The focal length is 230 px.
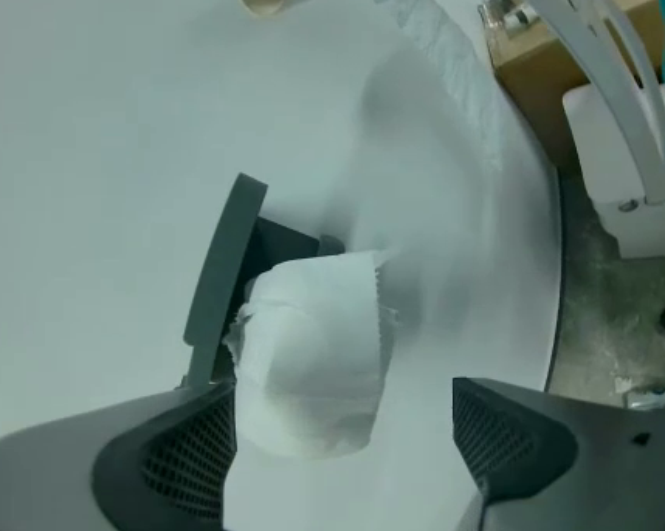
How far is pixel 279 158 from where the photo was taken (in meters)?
0.237

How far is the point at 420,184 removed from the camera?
0.316m

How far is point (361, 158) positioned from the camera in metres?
0.278

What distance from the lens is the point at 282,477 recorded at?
0.221 meters

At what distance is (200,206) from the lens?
0.671 ft

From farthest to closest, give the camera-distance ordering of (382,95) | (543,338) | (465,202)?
(543,338) → (465,202) → (382,95)

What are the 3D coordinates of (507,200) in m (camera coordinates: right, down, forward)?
(0.378, -0.145, 0.421)

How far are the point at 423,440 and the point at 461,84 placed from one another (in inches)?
26.87

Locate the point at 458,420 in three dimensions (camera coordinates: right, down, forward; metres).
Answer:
(0.049, 0.061, 0.074)

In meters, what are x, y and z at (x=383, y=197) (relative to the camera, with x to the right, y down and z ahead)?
(0.065, -0.088, 0.290)

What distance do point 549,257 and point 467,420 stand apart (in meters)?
0.758

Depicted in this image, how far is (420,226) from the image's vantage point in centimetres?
31.4

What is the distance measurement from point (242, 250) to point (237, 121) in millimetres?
173

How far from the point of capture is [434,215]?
325 millimetres

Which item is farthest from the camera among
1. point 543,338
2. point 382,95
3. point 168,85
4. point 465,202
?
point 543,338

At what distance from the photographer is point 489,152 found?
400 mm

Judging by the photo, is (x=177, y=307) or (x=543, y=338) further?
(x=543, y=338)

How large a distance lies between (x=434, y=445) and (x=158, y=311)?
0.442m

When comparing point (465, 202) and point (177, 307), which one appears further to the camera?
point (465, 202)

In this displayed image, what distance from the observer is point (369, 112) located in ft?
0.937

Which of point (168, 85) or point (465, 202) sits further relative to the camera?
point (465, 202)

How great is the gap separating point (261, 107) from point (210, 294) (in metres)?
0.218

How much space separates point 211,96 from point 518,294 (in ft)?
2.089
